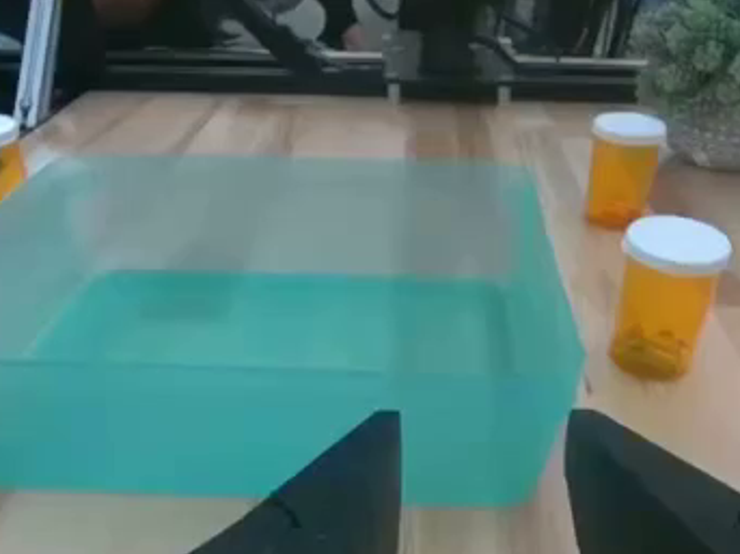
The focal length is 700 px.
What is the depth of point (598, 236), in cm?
45.3
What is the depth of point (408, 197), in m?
0.372
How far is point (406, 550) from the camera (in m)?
0.248
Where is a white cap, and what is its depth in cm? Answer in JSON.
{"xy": [672, 244], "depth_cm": 30.4}
